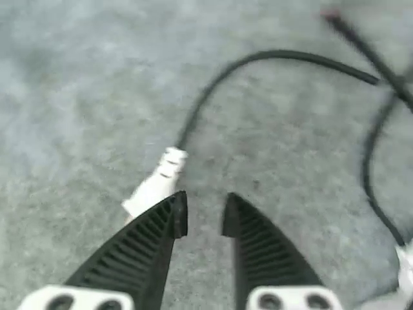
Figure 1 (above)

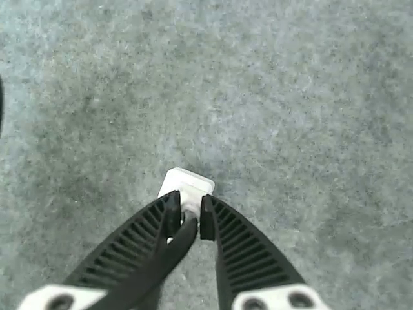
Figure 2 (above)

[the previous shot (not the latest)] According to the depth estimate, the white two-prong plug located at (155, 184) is 14.9 centimeters from the camera.
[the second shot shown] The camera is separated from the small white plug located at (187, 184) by 16.8 centimeters.
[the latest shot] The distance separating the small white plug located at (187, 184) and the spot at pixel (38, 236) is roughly 11.5 centimeters.
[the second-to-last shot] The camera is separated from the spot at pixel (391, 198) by 17.9 centimeters.
